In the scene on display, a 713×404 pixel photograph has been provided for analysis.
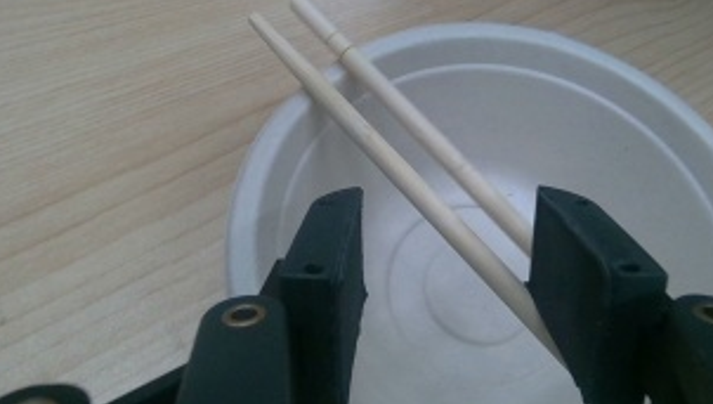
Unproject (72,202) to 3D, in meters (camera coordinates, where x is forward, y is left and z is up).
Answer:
(0.168, 0.089, 0.000)

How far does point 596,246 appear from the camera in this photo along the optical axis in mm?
76

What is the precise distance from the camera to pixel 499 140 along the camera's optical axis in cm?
16.6

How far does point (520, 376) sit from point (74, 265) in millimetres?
135

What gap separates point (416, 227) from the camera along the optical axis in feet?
0.546

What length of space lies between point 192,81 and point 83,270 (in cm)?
7.6

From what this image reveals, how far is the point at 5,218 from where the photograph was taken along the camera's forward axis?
0.542 ft

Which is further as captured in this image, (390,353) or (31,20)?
(31,20)

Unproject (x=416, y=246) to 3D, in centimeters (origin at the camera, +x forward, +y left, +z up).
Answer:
(16.4, -2.0, -1.4)

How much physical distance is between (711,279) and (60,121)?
21.0cm

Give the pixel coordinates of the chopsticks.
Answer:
(407, 178)

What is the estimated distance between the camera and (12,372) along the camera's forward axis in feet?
0.472

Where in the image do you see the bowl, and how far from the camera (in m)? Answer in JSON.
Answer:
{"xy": [626, 154], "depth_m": 0.149}

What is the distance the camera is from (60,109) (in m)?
0.185

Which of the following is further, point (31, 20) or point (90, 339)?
point (31, 20)

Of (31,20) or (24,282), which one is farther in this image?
(31,20)

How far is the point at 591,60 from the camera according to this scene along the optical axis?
0.143 meters

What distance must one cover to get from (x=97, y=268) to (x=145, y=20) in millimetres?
103

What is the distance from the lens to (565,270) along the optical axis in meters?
0.084
